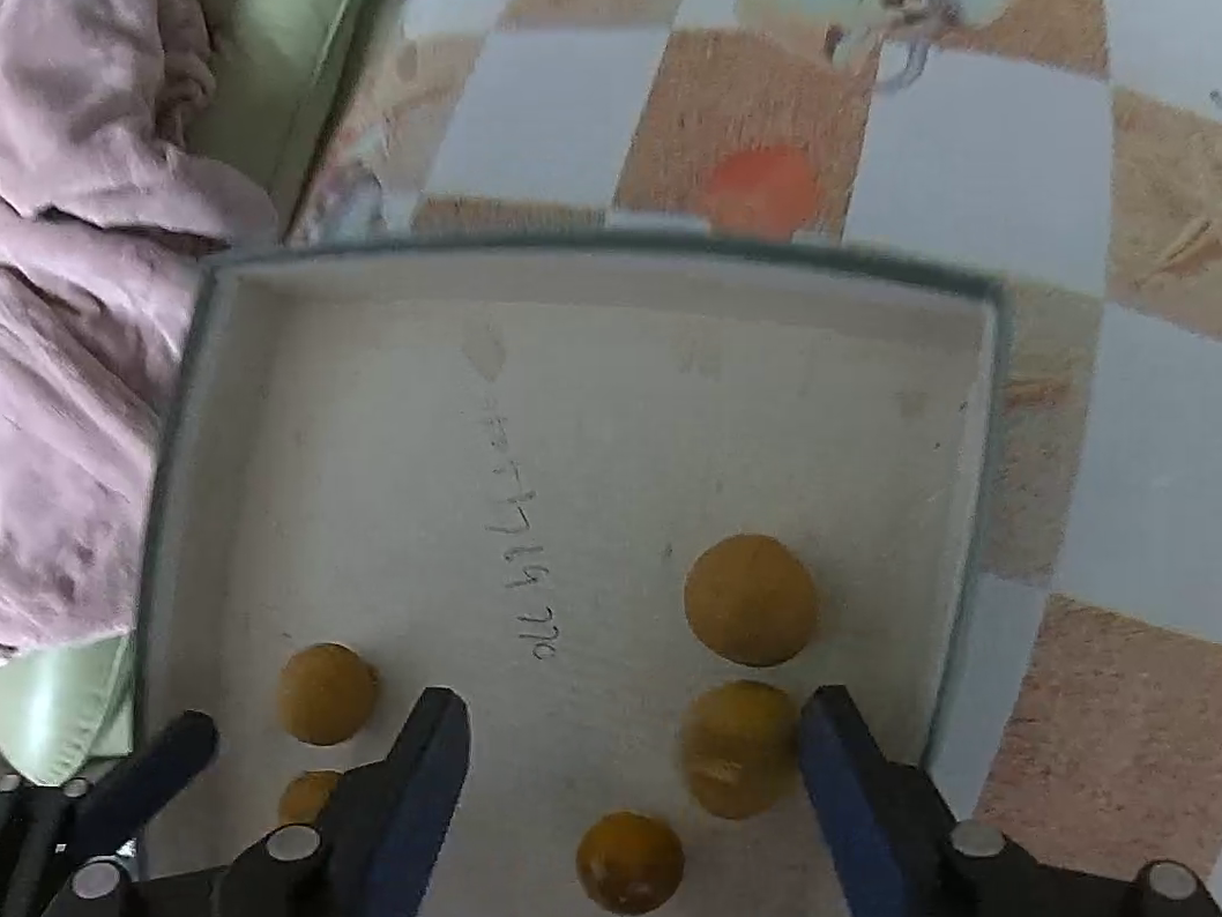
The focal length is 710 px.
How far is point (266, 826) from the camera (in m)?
0.19
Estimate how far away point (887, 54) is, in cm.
14.9
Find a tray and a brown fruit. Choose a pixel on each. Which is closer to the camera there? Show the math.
Tray: pixel (370, 405), depth ≈ 18.7 cm
Brown fruit: pixel (749, 598), depth ≈ 12.7 cm
Depths: 12.7 < 18.7
Answer: brown fruit
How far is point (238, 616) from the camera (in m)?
0.20
